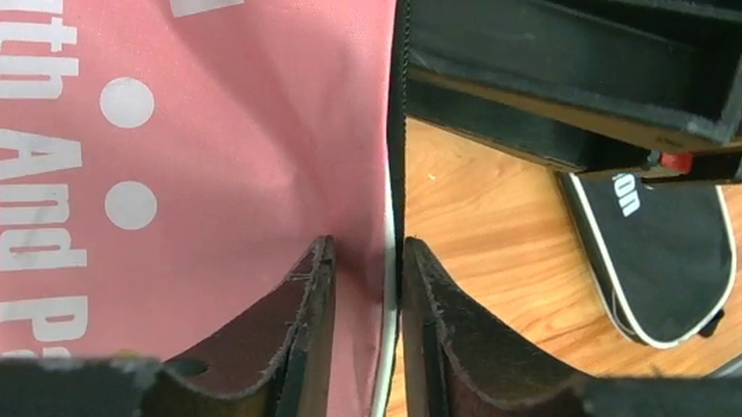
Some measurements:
What's the distance from the claw tips to the pink bag @ (86,39)?

Around 3.7 inches to the pink bag @ (86,39).

